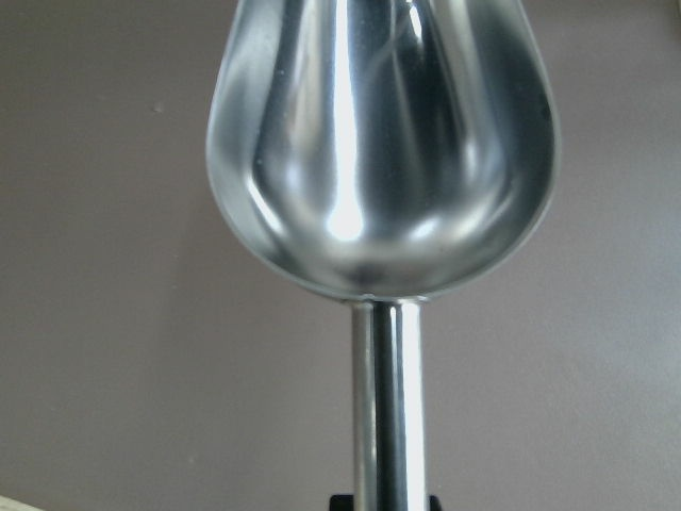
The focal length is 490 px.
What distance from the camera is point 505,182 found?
15.5 centimetres

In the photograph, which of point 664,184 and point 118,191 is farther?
point 664,184

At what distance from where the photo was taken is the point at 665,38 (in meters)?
0.339

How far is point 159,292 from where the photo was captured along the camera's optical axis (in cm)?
32.6

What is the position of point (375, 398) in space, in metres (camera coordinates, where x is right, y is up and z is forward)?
(0.007, -0.030, 0.103)

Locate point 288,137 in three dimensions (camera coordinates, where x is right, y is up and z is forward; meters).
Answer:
(-0.015, 0.034, 0.143)

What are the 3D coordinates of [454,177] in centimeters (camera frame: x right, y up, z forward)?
(3.4, 2.3, 14.7)

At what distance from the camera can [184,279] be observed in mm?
326

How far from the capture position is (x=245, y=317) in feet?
1.086

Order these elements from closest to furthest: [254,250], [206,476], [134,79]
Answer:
[254,250]
[134,79]
[206,476]

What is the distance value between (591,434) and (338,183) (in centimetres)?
31.8

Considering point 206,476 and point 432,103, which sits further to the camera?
point 206,476

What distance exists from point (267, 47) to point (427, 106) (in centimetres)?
5.0

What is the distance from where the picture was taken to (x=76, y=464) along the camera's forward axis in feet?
1.078

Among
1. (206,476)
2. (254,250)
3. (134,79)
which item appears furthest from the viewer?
(206,476)

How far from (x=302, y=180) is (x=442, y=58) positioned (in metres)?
0.056

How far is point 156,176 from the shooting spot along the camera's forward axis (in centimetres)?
32.1

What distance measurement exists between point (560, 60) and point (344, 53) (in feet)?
0.828

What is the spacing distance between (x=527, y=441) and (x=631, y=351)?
9.9cm

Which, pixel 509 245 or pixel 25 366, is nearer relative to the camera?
pixel 509 245

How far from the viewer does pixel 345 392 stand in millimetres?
339

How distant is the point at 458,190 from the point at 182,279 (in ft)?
0.757

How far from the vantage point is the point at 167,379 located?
1.081ft
